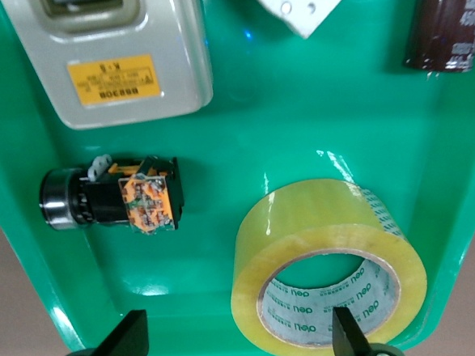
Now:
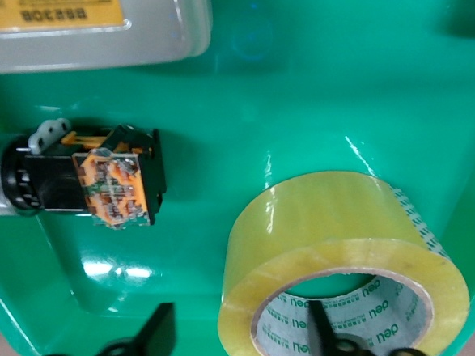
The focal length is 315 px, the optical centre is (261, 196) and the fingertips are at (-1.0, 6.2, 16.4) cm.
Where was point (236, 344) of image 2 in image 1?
[247, 321]
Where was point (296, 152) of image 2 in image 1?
[284, 166]
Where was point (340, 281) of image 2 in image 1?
[331, 271]
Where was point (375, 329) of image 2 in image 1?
[361, 307]
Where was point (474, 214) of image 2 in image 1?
[429, 206]
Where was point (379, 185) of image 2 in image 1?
[350, 187]
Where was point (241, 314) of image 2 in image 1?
[248, 294]
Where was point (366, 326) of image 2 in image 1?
[355, 306]
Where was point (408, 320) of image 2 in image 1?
[385, 295]
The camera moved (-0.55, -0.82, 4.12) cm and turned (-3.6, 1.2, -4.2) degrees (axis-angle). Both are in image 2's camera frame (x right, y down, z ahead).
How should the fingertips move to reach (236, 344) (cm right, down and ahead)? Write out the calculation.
Match in image 1: (247, 321)
Lens distortion: small
Corrected for the turn = (247, 321) rotated by (3.6, -1.2, 4.2) degrees = (233, 297)
Shift in y = 297 - 344 = -47 px
Pixels from centre = 297 - 196 = 101 px
Depth = (focal length · move down - pixels from centre · move ahead) / shift = (315 · (-0.82) - 101 · 4.12) / (-47) = (-258.3 - 416.12) / (-47) = -674.42 / (-47) = 14.3 cm
Right of the camera = (x - centre x) · depth / focal length = (236 - 261) · 14.3 / 315 = -1.1 cm
Down from the camera = (y - centre y) · depth / focal length = (344 - 196) · 14.3 / 315 = 6.7 cm
Offset = (right, down, depth) - fingertips = (-1.1, 6.7, 14.3) - (-1.0, 6.2, 16.4) = (-0.1, 0.5, -2.1) cm
Is that point where the fingertips would close? yes
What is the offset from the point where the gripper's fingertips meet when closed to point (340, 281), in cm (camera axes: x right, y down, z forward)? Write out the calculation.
Match in image 1: (331, 271)
Lens distortion: small
Corrected for the turn = (331, 271) rotated by (3.6, -1.2, 4.2) degrees = (318, 255)
Shift in y = 255 - 281 = -26 px
Pixels from centre = 255 - 196 = 59 px
Depth = (focal length · move down - pixels from centre · move ahead) / shift = (315 · (-0.82) - 59 · 4.12) / (-26) = (-258.3 - 243.08) / (-26) = -501.38 / (-26) = 19.3 cm
Right of the camera = (x - centre x) · depth / focal length = (340 - 261) · 19.3 / 315 = 4.8 cm
Down from the camera = (y - centre y) · depth / focal length = (281 - 196) · 19.3 / 315 = 5.2 cm
Offset = (right, down, depth) - fingertips = (4.8, 5.2, 19.3) - (-1.0, 6.2, 16.4) = (5.8, -1.0, 2.9) cm
Is that point where the fingertips would close? no
